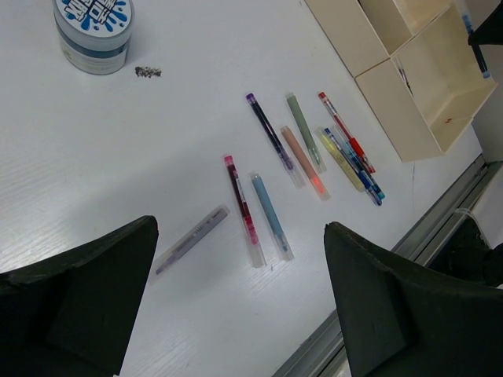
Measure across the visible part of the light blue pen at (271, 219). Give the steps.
Physical size ~ 12.1 cm
Edges: (253, 173), (288, 260)
Size in pixels = sqrt((288 - 253)**2 + (260 - 173)**2) = 94 px
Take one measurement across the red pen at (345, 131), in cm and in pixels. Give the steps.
Physical size ~ 14.8 cm
Edges: (320, 93), (373, 173)
Size in pixels = sqrt((373 - 320)**2 + (173 - 93)**2) = 96 px
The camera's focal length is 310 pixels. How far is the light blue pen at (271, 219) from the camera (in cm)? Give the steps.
Distance = focal length * physical size / size in pixels = 310 * 12.1 / 94 = 39.9 cm
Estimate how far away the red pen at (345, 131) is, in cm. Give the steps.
Distance = focal length * physical size / size in pixels = 310 * 14.8 / 96 = 47.8 cm
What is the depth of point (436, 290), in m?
0.064
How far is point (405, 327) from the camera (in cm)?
7.0
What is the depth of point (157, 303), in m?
0.324
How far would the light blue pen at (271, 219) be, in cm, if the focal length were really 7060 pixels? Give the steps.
Distance = focal length * physical size / size in pixels = 7060 * 12.1 / 94 = 908.8 cm
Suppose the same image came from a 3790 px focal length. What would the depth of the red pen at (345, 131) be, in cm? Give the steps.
Distance = focal length * physical size / size in pixels = 3790 * 14.8 / 96 = 584.3 cm
